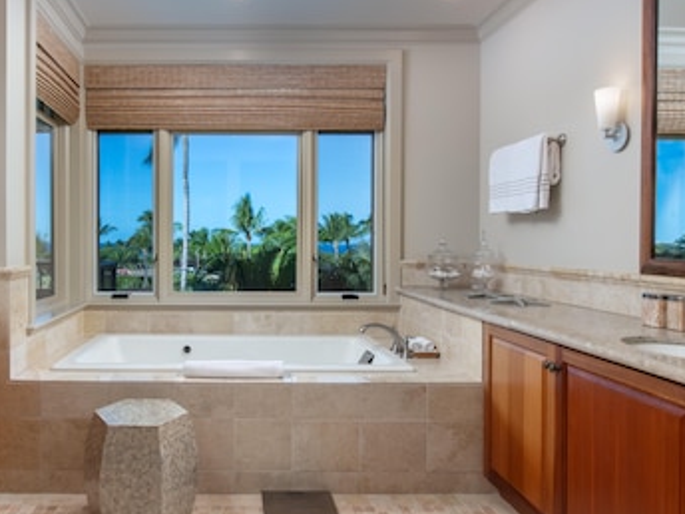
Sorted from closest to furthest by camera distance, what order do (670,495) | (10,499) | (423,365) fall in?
(670,495)
(10,499)
(423,365)

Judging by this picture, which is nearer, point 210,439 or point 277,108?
point 210,439

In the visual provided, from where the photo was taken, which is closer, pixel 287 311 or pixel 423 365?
pixel 423 365

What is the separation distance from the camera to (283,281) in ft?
11.7

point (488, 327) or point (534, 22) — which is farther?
point (534, 22)

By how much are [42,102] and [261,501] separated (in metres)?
2.36

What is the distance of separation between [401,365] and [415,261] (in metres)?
1.04

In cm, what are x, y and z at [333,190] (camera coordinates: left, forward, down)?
(10, 362, -47)

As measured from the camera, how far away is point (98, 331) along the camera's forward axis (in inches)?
125

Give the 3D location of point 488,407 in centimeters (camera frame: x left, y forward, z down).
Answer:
(-62, 250, 67)

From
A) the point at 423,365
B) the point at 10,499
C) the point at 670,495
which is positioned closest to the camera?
the point at 670,495

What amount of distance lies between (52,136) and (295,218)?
1.68m

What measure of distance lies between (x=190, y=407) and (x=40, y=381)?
0.69 m

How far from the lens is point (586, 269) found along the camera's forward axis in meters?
2.63

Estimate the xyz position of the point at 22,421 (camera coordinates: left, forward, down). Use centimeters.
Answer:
(145, 210, 75)

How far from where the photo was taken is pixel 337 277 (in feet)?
11.9

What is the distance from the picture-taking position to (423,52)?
3556 mm

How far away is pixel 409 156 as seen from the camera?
140 inches

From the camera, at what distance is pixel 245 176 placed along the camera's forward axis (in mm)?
3512

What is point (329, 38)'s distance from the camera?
3.40 metres

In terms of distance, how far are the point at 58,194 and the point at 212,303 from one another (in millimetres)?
1240

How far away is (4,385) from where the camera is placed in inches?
81.5

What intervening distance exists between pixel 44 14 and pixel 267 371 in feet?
7.17
